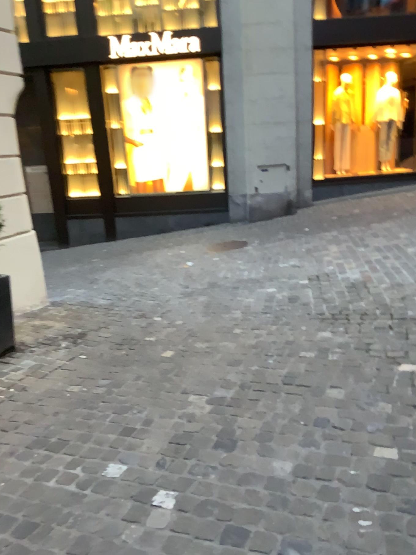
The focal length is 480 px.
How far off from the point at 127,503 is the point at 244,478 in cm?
47

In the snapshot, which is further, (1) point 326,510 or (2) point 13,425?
(2) point 13,425

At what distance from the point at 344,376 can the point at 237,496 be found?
1192mm

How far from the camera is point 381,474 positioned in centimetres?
189

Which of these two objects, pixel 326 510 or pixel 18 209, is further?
pixel 18 209

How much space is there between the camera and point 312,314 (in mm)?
3998

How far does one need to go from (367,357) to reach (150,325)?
1.89 meters

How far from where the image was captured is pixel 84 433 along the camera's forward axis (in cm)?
244

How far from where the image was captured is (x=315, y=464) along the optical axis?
199cm

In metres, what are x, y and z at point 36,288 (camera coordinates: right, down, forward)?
(-1.58, 0.11, 4.43)

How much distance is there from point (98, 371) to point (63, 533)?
1.58 m

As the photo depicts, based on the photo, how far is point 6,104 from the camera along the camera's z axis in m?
4.40

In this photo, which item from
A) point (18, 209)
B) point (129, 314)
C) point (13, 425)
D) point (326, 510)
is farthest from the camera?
point (129, 314)

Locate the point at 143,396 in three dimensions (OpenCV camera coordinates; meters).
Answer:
(-0.38, 0.70, 2.82)

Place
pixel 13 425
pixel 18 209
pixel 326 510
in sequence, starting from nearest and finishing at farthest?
pixel 326 510, pixel 13 425, pixel 18 209

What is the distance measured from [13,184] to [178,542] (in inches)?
150

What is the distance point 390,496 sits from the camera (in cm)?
175

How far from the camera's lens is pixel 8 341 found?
373 cm

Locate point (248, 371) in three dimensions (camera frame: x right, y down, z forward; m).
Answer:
(0.25, 0.59, 3.02)

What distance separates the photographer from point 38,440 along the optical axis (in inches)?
95.9

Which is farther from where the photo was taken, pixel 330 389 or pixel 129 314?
pixel 129 314

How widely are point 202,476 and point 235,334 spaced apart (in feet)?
5.80

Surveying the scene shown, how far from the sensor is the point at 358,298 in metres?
4.34
